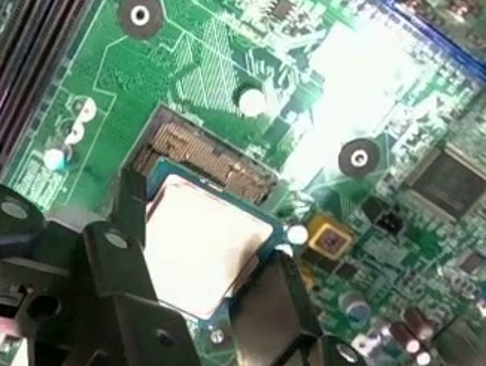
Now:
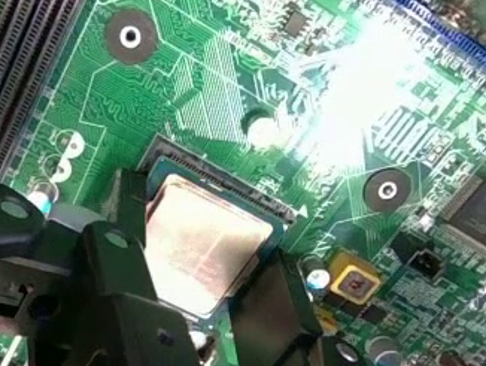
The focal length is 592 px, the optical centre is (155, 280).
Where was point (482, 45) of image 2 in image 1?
[438, 31]
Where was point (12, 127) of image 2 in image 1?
[34, 92]
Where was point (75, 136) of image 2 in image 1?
[88, 102]
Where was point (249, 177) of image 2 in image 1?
[239, 142]
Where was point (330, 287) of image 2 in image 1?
[308, 243]
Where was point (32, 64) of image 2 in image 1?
[54, 36]
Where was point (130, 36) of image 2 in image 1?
[140, 15]
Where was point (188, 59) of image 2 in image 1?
[189, 36]
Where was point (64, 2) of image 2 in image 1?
out of view
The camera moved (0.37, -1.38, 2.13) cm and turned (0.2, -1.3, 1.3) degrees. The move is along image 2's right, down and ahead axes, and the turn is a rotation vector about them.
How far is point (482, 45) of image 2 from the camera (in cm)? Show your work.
In image 1: (438, 31)
Lens distortion: small
With the camera's turn undone = (438, 31) rotated by (-0.2, 1.3, -1.3) degrees = (448, 24)
Shift in x = 448 - 482 = -34 px
Pixels from centre = 448 - 155 = 293 px
Depth = (focal length · move right - pixels from centre · move ahead) / shift = (592 · 0.37 - 293 · 2.13) / (-34) = (219.04 - 624.09) / (-34) = -405.05 / (-34) = 11.9 cm
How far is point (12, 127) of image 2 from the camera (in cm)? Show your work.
In image 1: (34, 92)
Lens distortion: small
With the camera's turn undone = (34, 92) rotated by (-0.2, 1.3, -1.3) degrees = (44, 98)
Shift in x = 44 - 12 = 32 px
Pixels from centre = 44 - 155 = -111 px
Depth = (focal length · move right - pixels from centre · move ahead) / shift = (592 · 0.37 - (-111) · 2.13) / 32 = (219.04 - (-236.43)) / 32 = 455.47 / 32 = 14.2 cm
